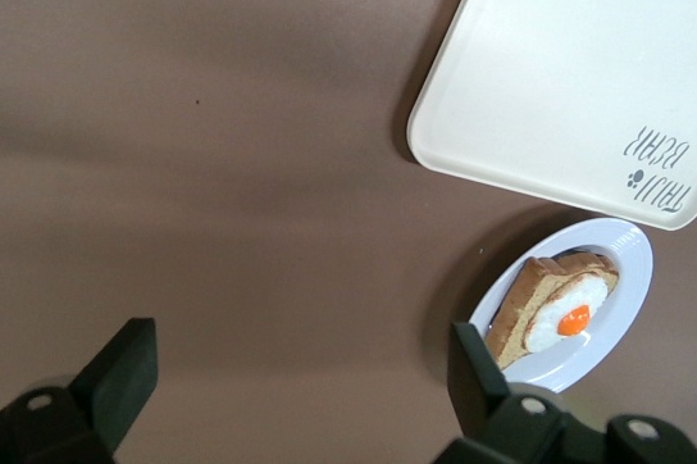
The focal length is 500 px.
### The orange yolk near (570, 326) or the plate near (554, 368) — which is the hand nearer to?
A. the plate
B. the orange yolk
B.

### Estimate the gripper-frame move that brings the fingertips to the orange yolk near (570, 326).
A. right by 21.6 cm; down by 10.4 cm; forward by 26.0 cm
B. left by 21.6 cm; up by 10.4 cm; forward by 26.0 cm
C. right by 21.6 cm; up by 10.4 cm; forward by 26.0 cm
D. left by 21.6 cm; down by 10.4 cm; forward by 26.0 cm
A.

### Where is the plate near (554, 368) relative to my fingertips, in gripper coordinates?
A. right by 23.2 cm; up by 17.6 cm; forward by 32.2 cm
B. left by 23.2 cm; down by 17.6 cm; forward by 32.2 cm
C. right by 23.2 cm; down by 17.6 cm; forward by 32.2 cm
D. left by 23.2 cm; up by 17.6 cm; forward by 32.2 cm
C.

